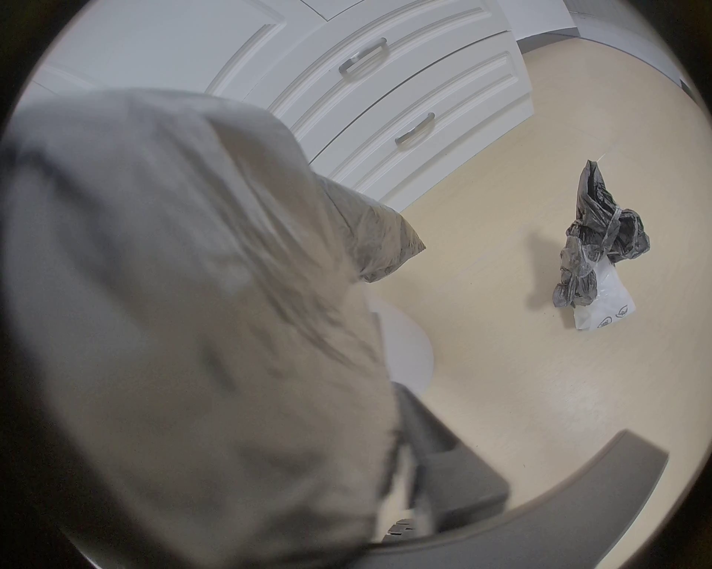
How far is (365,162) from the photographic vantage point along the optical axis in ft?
1.234

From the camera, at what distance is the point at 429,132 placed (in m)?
0.340

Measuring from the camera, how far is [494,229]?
315 mm

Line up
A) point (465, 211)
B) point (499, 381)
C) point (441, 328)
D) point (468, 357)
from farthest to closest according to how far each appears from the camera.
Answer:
point (465, 211) → point (441, 328) → point (468, 357) → point (499, 381)

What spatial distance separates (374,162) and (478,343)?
1.349 ft

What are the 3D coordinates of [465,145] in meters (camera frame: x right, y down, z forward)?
(0.274, -0.349, 0.374)

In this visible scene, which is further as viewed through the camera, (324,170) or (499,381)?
(324,170)

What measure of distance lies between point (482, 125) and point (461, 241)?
0.321 meters

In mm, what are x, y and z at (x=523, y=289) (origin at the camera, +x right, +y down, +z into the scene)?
(268, 9, 246)

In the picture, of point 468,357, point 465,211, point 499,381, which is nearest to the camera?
point 499,381

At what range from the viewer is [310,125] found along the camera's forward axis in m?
0.294

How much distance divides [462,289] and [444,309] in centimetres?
4.9

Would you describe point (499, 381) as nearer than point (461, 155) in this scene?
Yes

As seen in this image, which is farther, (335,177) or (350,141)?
(335,177)

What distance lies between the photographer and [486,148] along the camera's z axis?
0.383m

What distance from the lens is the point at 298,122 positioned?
11.20 inches

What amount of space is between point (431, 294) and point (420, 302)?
0.087 ft

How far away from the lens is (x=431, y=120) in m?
0.318

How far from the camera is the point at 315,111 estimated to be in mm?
276

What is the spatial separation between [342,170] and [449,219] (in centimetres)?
26.0

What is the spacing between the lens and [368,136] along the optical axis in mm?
333

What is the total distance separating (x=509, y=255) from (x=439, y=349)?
20.8 centimetres

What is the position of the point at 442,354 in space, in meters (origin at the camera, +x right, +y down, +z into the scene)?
(0.148, 0.119, 0.296)
